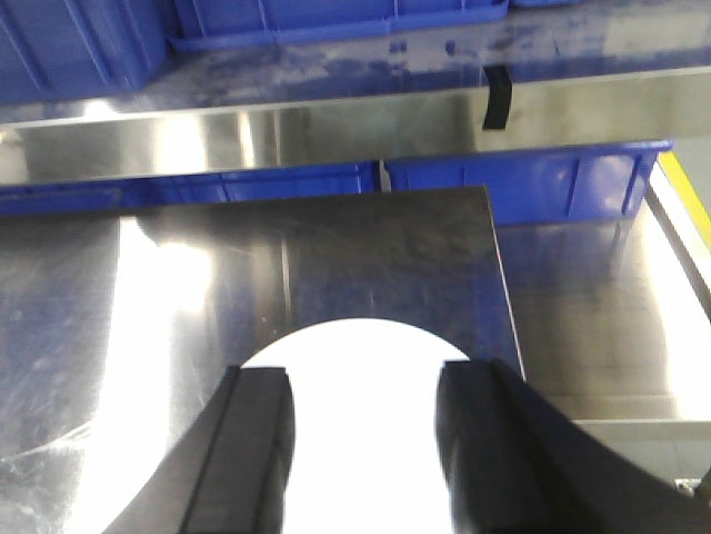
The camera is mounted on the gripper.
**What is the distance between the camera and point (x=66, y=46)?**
Looks like 0.464 meters.

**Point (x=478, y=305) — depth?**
Around 0.396 meters.

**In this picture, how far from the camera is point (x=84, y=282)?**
Estimated at 0.465 meters.

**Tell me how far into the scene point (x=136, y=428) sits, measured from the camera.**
Maybe 0.355 meters.

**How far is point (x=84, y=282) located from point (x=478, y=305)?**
About 0.322 meters, straight-line.

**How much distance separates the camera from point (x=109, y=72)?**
0.486 meters.

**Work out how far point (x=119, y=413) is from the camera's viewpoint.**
0.366 meters or so.

